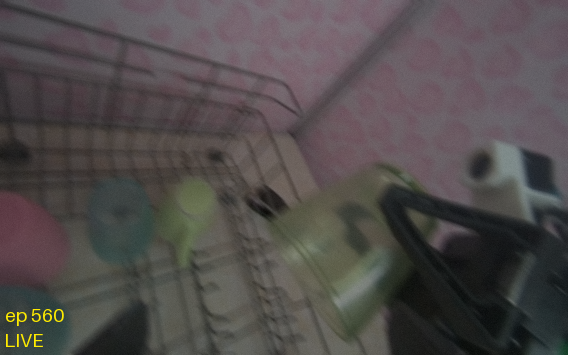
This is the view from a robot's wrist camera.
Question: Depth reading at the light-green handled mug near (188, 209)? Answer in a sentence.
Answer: The camera is 31.9 cm from the light-green handled mug near (188, 209).

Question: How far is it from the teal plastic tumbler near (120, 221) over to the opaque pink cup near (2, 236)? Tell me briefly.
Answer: Looks like 9.0 cm.

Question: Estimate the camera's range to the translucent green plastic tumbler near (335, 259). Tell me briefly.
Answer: Approximately 13.6 cm.

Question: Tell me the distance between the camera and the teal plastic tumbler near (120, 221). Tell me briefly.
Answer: 25.8 cm or so.

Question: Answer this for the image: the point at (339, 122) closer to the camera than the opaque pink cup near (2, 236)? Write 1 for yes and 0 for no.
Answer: 0

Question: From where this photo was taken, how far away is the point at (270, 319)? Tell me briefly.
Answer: 46.5 cm, roughly.

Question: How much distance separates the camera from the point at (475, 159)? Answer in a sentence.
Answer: I'd estimate 21.7 cm.

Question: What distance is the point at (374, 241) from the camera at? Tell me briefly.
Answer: Looks like 14.5 cm.

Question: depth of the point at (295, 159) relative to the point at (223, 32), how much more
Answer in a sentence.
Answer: The point at (295, 159) sits 34.3 cm further back.

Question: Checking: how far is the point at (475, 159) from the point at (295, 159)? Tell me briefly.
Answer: Best guess: 59.7 cm.

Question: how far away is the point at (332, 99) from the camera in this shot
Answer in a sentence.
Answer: The point at (332, 99) sits about 79.3 cm away.

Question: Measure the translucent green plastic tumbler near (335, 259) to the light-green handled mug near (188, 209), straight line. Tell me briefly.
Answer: Somewhere around 23.9 cm.

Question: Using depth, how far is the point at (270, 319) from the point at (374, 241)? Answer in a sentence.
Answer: My estimate is 39.2 cm.

